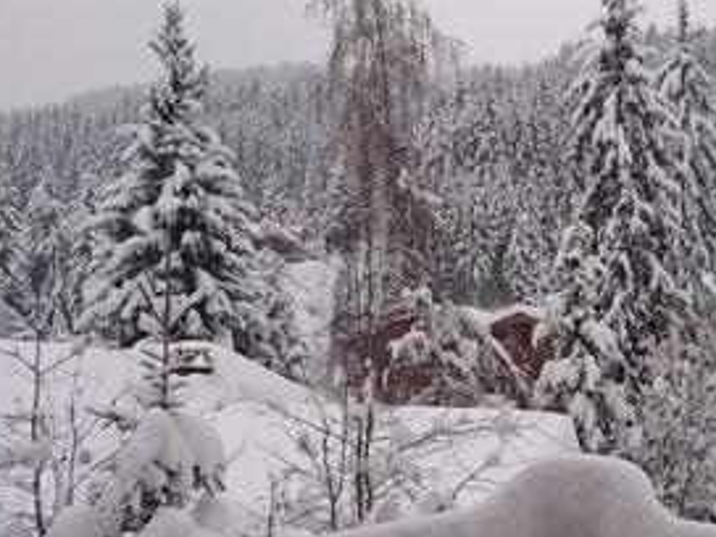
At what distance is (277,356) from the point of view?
22536 mm

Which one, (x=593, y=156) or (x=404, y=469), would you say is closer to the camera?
(x=404, y=469)

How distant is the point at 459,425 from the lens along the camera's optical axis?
997 centimetres

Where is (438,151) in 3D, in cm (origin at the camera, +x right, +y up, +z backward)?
(101, 143, -1205)

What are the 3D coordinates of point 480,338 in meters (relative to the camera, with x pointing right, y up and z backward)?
(1.54, -0.87, -12.07)

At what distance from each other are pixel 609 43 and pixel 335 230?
10.7 meters

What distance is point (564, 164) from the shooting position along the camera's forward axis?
2138 cm

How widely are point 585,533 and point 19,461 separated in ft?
15.3

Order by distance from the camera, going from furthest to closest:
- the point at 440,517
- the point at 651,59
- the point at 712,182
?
the point at 712,182 → the point at 651,59 → the point at 440,517

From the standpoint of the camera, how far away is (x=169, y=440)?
6.01 m

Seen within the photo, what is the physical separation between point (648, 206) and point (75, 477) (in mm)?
13245

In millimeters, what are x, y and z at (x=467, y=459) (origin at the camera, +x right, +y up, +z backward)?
(1204, -2097, -10519)

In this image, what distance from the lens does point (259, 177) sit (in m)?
21.7

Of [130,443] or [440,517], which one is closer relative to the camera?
[440,517]

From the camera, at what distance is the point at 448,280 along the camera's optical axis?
11695 mm

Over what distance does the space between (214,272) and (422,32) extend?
473 inches

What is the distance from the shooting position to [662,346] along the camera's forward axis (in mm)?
17563

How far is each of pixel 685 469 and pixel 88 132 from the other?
17.9 meters

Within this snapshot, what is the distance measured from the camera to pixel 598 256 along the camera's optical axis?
1906cm

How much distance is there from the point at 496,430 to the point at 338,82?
4.65 m

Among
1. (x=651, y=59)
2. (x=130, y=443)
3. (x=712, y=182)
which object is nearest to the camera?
(x=130, y=443)

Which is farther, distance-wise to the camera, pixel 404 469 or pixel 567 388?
pixel 567 388

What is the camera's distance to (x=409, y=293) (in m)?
11.1
